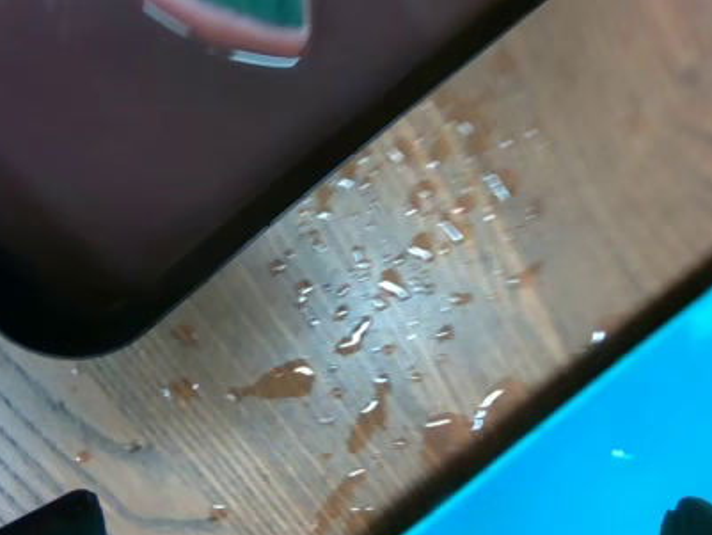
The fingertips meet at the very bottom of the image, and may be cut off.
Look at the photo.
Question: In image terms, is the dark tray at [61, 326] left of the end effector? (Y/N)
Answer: Y

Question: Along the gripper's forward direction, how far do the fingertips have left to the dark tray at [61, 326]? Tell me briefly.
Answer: It's 9.0 cm.

